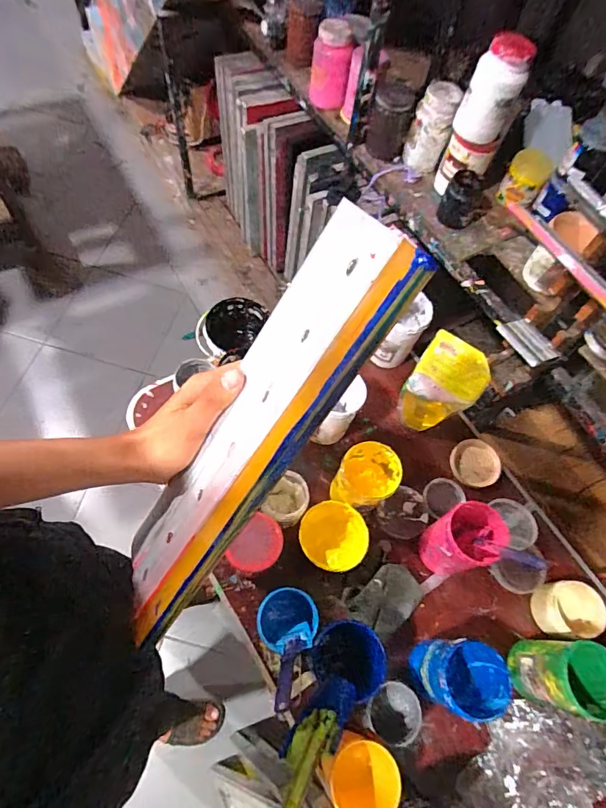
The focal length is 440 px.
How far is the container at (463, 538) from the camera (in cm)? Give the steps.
Edge pixels: (426, 569), (500, 515)
Real span ~ 15.3 cm
Span in pixels = sqrt((500 - 426)**2 + (569 - 515)**2) = 92 px
Distance = focal length * real span / span in pixels = 440 * 15.3 / 92 = 73.2 cm
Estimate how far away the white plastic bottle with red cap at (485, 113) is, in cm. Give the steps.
Edge pixels: (512, 31), (441, 194)
Real span ~ 37.7 cm
Span in pixels = sqrt((512 - 441)**2 + (194 - 31)**2) = 178 px
Distance = focal length * real span / span in pixels = 440 * 37.7 / 178 = 93.2 cm
